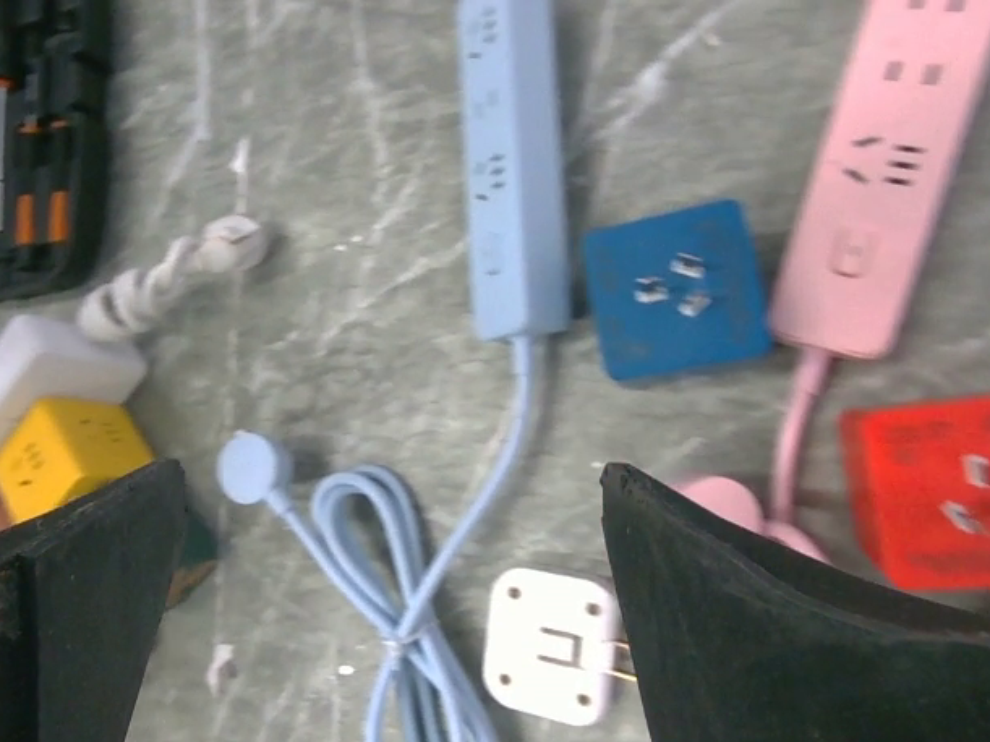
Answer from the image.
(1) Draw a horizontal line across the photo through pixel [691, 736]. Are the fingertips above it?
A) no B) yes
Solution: B) yes
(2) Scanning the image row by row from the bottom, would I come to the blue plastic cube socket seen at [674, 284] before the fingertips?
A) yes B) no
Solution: B) no
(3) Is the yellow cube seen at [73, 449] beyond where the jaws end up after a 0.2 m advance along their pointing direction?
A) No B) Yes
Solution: A) No
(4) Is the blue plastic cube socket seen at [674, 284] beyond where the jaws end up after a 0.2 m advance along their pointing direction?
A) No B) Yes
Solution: A) No
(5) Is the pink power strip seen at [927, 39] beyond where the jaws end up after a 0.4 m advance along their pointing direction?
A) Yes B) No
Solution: B) No
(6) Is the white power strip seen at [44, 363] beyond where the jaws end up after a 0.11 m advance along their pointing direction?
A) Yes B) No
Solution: A) Yes
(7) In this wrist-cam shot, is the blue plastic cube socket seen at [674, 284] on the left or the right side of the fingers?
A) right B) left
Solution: A) right
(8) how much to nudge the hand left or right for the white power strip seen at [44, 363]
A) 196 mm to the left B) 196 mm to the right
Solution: A) 196 mm to the left
